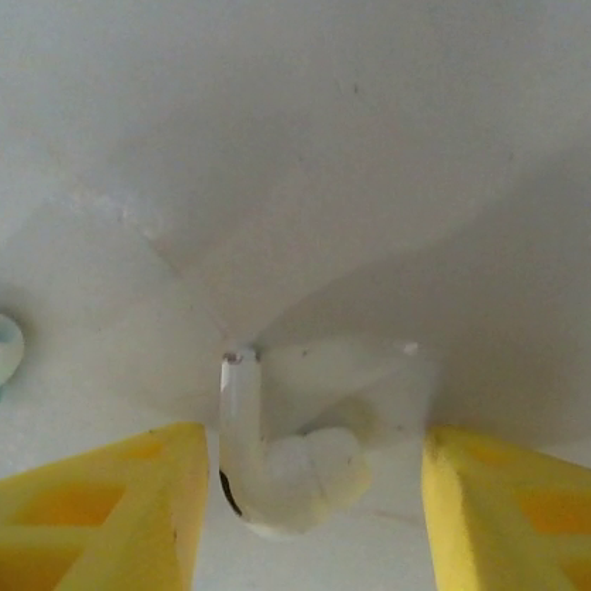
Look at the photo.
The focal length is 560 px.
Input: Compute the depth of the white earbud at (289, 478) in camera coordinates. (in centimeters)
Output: About 8.7cm
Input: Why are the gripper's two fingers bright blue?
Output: They aren't blue; both fingers are yellow.
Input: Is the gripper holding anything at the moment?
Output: No, nothing yet.
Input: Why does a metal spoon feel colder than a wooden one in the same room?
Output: Metal conducts heat away from your hand faster than wood does.
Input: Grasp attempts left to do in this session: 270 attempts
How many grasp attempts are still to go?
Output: 270 attempts
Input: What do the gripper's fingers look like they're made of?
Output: They look like they're made of plastic.
